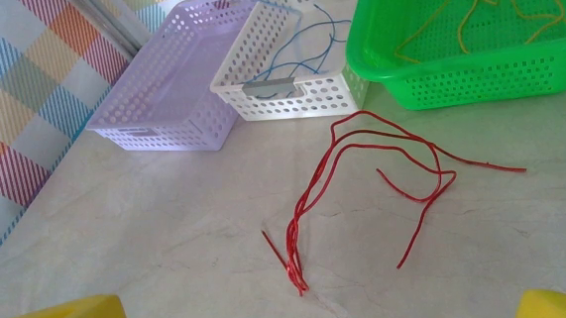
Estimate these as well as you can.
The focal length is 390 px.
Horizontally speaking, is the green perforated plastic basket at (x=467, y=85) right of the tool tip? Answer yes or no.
yes
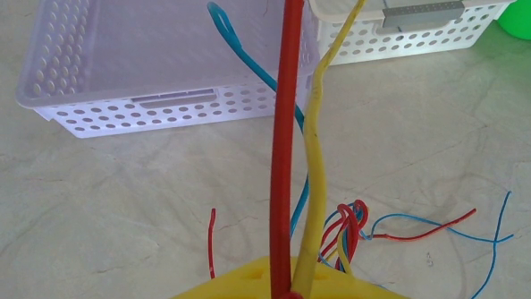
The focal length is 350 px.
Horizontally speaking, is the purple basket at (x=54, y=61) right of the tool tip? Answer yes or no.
no
